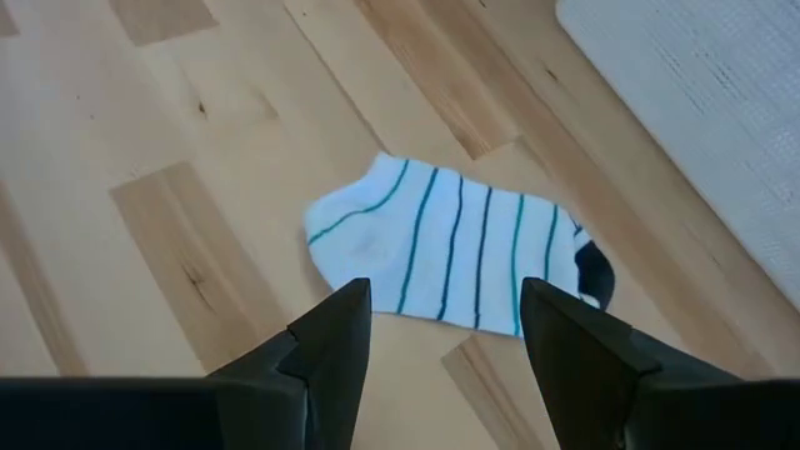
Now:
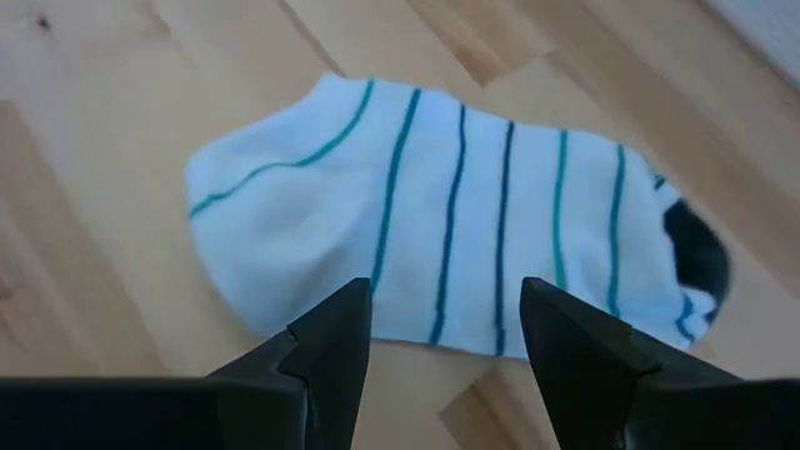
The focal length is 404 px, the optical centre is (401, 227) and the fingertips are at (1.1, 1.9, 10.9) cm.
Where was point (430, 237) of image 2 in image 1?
[439, 258]
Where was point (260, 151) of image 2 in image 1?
[346, 203]
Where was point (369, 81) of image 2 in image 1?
[406, 160]
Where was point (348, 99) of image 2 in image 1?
[393, 171]
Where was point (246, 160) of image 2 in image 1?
[340, 209]
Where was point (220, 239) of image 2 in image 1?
[324, 256]
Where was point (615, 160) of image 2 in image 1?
[551, 215]
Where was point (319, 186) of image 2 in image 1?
[377, 226]
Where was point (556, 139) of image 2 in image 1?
[517, 200]
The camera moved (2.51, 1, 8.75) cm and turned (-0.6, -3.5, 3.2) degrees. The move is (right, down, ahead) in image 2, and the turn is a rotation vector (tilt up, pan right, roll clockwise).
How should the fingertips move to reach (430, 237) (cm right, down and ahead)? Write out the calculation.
In image 1: (439, 258)
Lens distortion: small
With the camera's turn undone = (439, 258) rotated by (0.6, 3.5, -3.2) degrees = (466, 251)
Shift in x = 466 − 430 = 36 px
Pixels from centre = 466 − 401 = 65 px
Depth = (focal length × move right − pixels from centre × move ahead) / shift = (404 × 2.51 − 65 × 8.75) / 36 = (1014.04 − 568.75) / 36 = 445.29 / 36 = 12.4 cm
Right of the camera = (x − centre x) × depth / focal length = (430 − 401) × 12.4 / 404 = 0.9 cm
Down from the camera = (y − centre y) × depth / focal length = (237 − 227) × 12.4 / 404 = 0.3 cm
From the fingertips = (right, down, depth) − fingertips = (0.9, 0.3, 12.4) − (1.1, 1.9, 10.9) = (-0.2, -1.6, 1.5) cm
Would the fingertips close on that exact spot? no
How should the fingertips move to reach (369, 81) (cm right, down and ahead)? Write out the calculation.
In image 1: (406, 160)
Lens distortion: small
With the camera's turn undone = (406, 160) rotated by (0.6, 3.5, -3.2) degrees = (427, 155)
Shift in y = 155 − 81 = 74 px
Pixels from centre = 155 − 227 = -72 px
Depth = (focal length × move down − pixels from centre × move ahead) / shift = (404 × 1 − (-72) × 8.75) / 74 = (404 − (-630)) / 74 = 1034 / 74 = 14.0 cm
Right of the camera = (x − centre x) × depth / focal length = (369 − 401) × 14.0 / 404 = -1.1 cm
Down from the camera = (y − centre y) × depth / focal length = (81 − 227) × 14.0 / 404 = -5.1 cm
From the fingertips = (right, down, depth) − fingertips = (-1.1, -5.1, 14.0) − (1.1, 1.9, 10.9) = (-2.2, -7.0, 3.1) cm
Would the fingertips close on that exact spot? no
